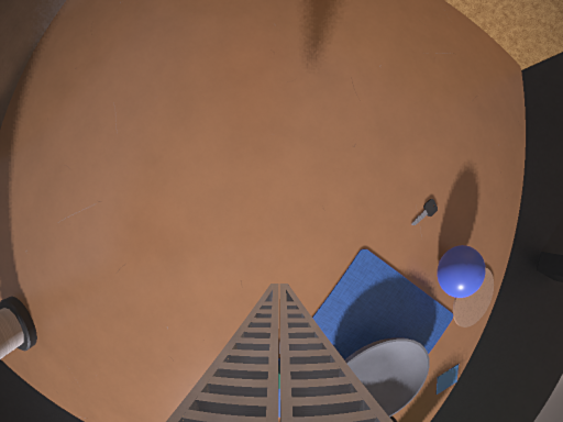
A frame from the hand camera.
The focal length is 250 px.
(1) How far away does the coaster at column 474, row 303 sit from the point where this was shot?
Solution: The range from the camera to the coaster at column 474, row 303 is 296 millimetres.
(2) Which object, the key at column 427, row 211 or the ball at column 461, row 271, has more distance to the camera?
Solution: Depth comparison of the key at column 427, row 211 and the ball at column 461, row 271: the farther is the key.
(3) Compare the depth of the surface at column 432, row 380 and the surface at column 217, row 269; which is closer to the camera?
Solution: Comparing the surface at column 432, row 380 with the surface at column 217, row 269, the nearer to the camera is the surface at column 217, row 269.
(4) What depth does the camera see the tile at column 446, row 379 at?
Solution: The camera's distance to the tile at column 446, row 379 comes out to 300 millimetres.
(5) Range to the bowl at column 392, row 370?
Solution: The z-distance from the camera to the bowl at column 392, row 370 is 281 millimetres.
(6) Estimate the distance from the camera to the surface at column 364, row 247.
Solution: The surface at column 364, row 247 has a depth from the camera of 276 millimetres.
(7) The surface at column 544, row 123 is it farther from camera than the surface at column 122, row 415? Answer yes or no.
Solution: Yes.
